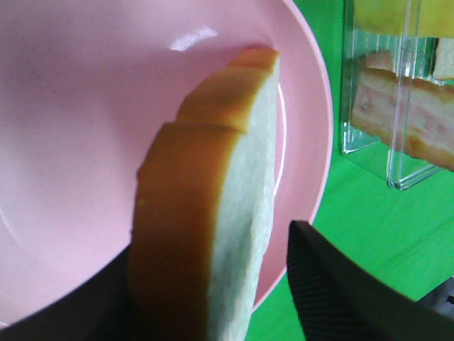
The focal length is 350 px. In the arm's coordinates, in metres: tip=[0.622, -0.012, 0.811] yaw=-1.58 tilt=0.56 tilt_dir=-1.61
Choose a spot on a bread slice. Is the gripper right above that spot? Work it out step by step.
Bread slice: at (203, 211)
Where the gripper would land: (151, 174)
Offset right in the picture ~ -0.028 m, ignoring height (the point only appears right of the landing spot because of the viewpoint)
Offset up in the picture ~ 0.040 m, ignoring height (the point only appears below the landing spot because of the viewpoint)
Picture right, in the arm's axes = (cos(yaw), sin(yaw)) = (cos(-1.58), sin(-1.58)) = (-0.009, -1.000)
Picture up, in the arm's axes = (-sin(yaw), cos(yaw)) = (1.000, -0.009)
Move = offset right * picture right + offset up * picture up = -0.028 * (-0.009, -1.000) + 0.040 * (1.000, -0.009) = (0.040, 0.028) m
New position = tip + move = (0.622, -0.012) + (0.040, 0.028) = (0.662, 0.016) m
Distance to move = sqrt(0.040**2 + 0.028**2) = 0.049 m
Lined up (within 0.02 m)? 0.049 >= 0.02, so no
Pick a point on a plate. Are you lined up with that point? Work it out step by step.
Plate: at (95, 72)
Where the gripper would land: (151, 174)
Offset right in the picture ~ -0.021 m
Offset up in the picture ~ 0.051 m
Picture right, in the arm's axes = (cos(yaw), sin(yaw)) = (cos(-1.58), sin(-1.58)) = (-0.009, -1.000)
Picture up, in the arm's axes = (-sin(yaw), cos(yaw)) = (1.000, -0.009)
Move = offset right * picture right + offset up * picture up = -0.021 * (-0.009, -1.000) + 0.051 * (1.000, -0.009) = (0.051, 0.021) m
New position = tip + move = (0.622, -0.012) + (0.051, 0.021) = (0.673, 0.009) m
Distance to move = sqrt(0.051**2 + 0.021**2) = 0.055 m
Lined up (within 0.02 m)? 0.055 >= 0.02, so no
